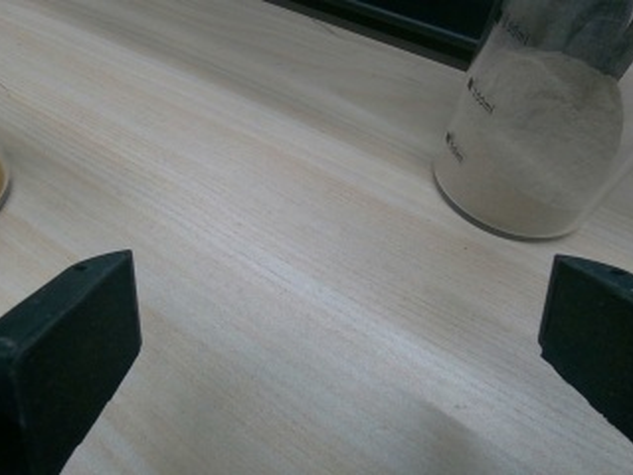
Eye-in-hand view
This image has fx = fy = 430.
Query: Judging by depth only, is the spot at pixel <469, 200> nearer to the viewer than the spot at pixel <576, 337>? Reply YES or NO.
Result: NO.
Query: Which is farther from the spot the photo was taken from, the spot at pixel <382, 398> or the spot at pixel <171, 187>?
Result: The spot at pixel <171, 187>.
Query: distance from camera to the spot at pixel <222, 64> in metres?
Result: 0.211 m.
Query: Give an estimate of the distance between the spot at pixel <222, 64> and the spot at pixel <171, 187>. Give it in metres.
Result: 0.087 m.
Query: How far off is the spot at pixel <361, 450> from whoever took this picture in metres?
Result: 0.107 m.
Query: Please report the distance between the lens and the spot at pixel <113, 30>. Give it in metres.
Result: 0.223 m.
